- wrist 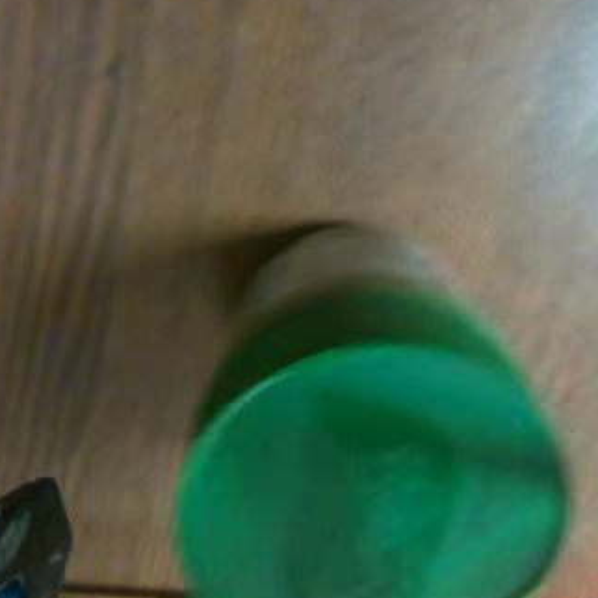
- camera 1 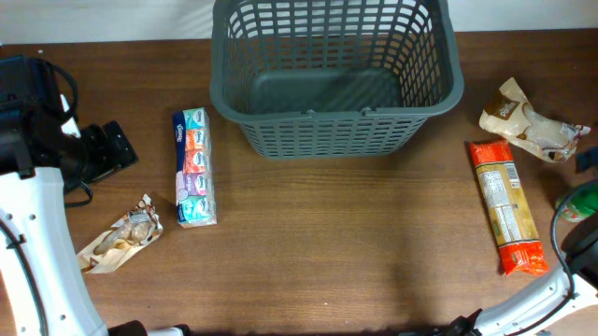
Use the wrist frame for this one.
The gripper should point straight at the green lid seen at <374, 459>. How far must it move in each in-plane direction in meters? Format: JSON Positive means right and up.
{"right_m": -0.002, "up_m": 0.006}
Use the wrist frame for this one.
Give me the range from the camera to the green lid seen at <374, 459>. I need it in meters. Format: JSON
{"answer_m": 0.096}
